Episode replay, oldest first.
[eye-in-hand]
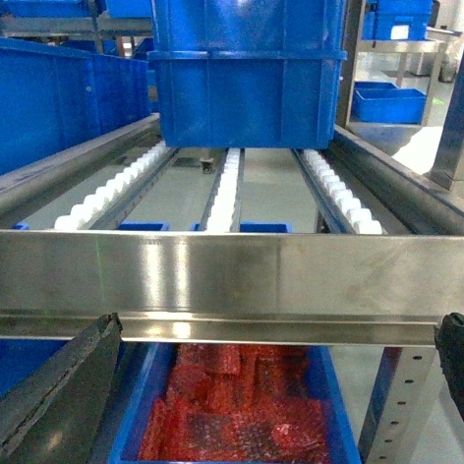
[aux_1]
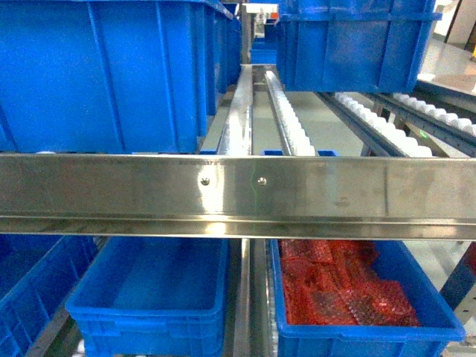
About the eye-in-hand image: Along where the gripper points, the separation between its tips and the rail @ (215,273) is 17 centimetres.
